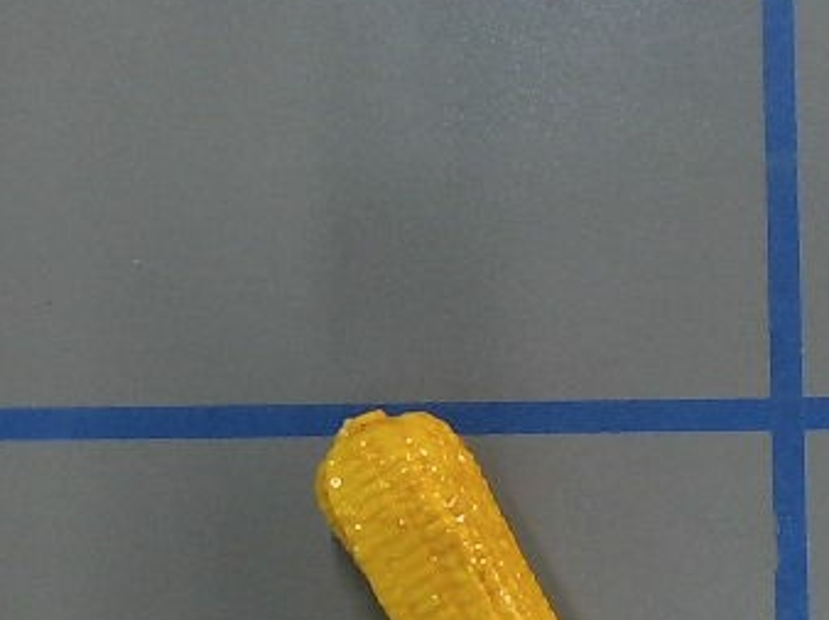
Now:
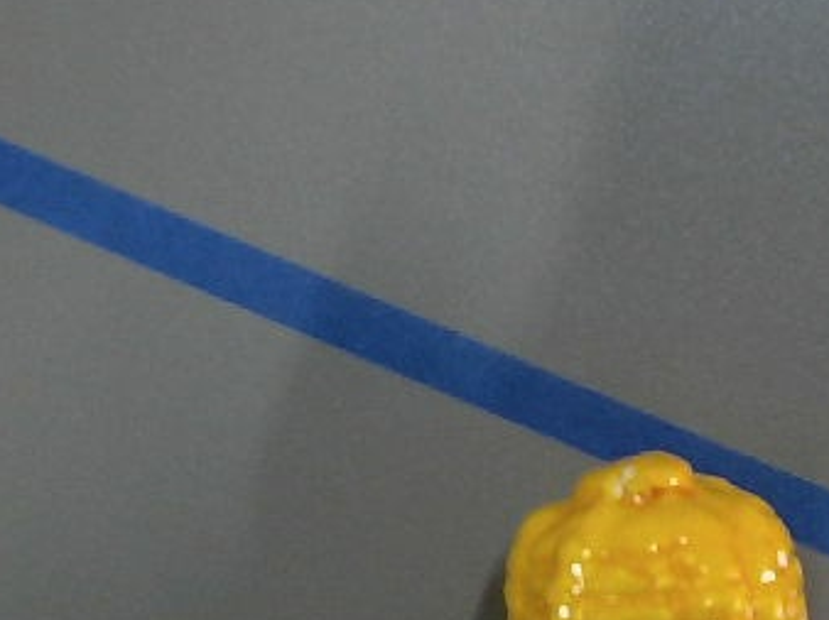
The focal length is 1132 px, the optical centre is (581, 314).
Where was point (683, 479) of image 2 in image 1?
[378, 415]
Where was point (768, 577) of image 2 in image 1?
[423, 438]
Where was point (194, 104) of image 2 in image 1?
[94, 350]
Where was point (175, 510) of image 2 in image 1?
[162, 554]
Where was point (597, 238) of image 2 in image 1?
[315, 329]
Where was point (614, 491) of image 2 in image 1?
[342, 432]
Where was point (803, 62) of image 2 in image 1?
[377, 204]
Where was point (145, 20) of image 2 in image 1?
[55, 320]
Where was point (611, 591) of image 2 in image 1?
[349, 473]
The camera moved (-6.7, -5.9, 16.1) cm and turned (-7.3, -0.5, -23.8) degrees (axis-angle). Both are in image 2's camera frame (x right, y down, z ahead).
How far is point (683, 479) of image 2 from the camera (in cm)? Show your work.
In image 1: (378, 415)
Lens distortion: small
With the camera's turn undone = (378, 415) rotated by (7.3, 0.5, 23.8) degrees = (394, 186)
Shift in y = 186 - 479 = -293 px
Pixels from centre = 186 - 314 = -128 px
Depth = (focal length · move down - pixels from centre · move ahead) / shift = (1132 · (-5.9) - (-128) · 16.1) / (-293) = (-6678.8 - (-2060.8)) / (-293) = -4618 / (-293) = 15.8 cm
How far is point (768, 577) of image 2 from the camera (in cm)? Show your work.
In image 1: (423, 438)
Lens distortion: small
With the camera's turn undone = (423, 438) rotated by (7.3, 0.5, 23.8) degrees = (426, 225)
Shift in y = 225 - 577 = -352 px
Pixels from centre = 225 - 314 = -89 px
Depth = (focal length · move down - pixels from centre · move ahead) / shift = (1132 · (-5.9) - (-89) · 16.1) / (-352) = (-6678.8 - (-1432.9)) / (-352) = -5245.9 / (-352) = 14.9 cm
